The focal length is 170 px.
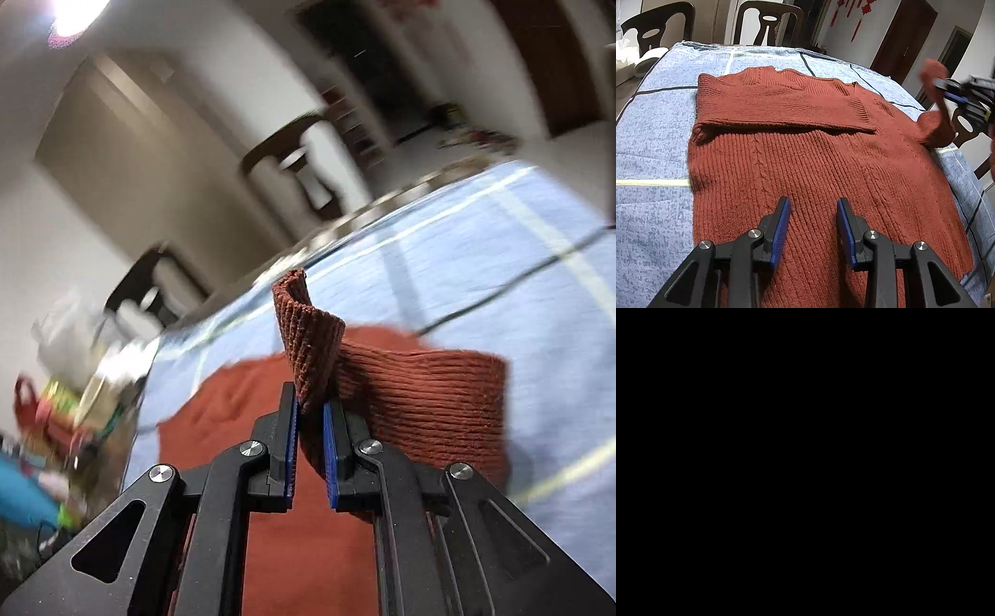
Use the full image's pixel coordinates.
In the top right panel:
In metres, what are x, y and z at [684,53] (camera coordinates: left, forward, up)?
(0.256, 0.241, 0.212)

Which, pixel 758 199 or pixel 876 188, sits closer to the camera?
pixel 758 199

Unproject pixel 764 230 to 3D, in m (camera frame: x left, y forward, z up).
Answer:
(0.022, 0.081, -0.040)

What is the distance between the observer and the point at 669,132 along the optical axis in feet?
0.434

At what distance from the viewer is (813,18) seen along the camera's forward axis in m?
2.686

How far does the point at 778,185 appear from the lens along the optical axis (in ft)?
0.418

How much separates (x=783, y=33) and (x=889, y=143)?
338.6cm

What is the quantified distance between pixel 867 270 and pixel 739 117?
159 millimetres

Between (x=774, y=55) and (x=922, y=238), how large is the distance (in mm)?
418

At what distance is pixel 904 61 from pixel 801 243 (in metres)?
3.180

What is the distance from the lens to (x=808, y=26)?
2.836 metres

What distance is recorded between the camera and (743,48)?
31.7 centimetres

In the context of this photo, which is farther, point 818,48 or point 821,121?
point 818,48

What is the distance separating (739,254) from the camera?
0.062 m

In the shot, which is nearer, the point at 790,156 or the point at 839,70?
the point at 790,156

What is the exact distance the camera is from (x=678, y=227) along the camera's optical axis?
8.5 centimetres

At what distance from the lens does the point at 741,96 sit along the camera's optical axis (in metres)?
0.186
